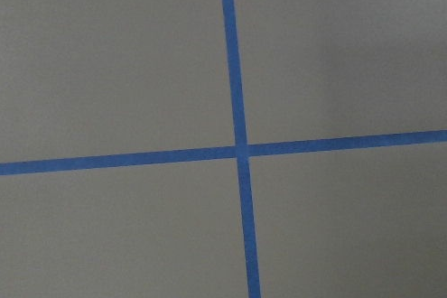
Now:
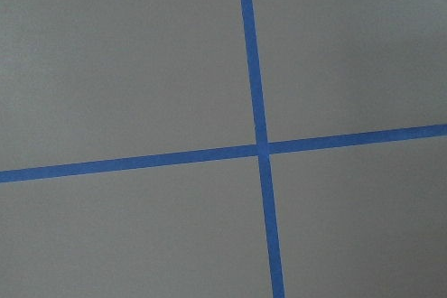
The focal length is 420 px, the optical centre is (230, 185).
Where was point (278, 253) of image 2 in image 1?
[255, 259]
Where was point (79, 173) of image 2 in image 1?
[47, 171]
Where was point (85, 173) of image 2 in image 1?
[53, 171]
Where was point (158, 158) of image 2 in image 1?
[132, 157]
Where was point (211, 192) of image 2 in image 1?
[187, 195]
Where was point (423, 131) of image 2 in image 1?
[405, 137]
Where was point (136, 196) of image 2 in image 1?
[108, 197]
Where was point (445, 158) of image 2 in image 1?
[425, 165]
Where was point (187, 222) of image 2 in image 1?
[161, 225]
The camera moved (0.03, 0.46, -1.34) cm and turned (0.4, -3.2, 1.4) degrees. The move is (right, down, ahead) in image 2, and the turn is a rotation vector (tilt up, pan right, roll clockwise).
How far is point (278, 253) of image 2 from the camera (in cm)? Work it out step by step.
Match in image 1: (255, 259)
Lens distortion: small
Without the rotation = (255, 259) rotated by (-0.4, 3.2, -1.4) degrees = (281, 261)
Disparity in y = 261 - 253 = 8 px, too small to triangulate
Estimated depth ≈ 35.2 cm
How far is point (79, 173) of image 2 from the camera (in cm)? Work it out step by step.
Match in image 1: (47, 171)
Lens distortion: small
Without the rotation = (47, 171) rotated by (-0.4, 3.2, -1.4) degrees = (74, 178)
Disparity in x = 74 - 79 = -5 px, too small to triangulate
Estimated depth ≈ 35.7 cm
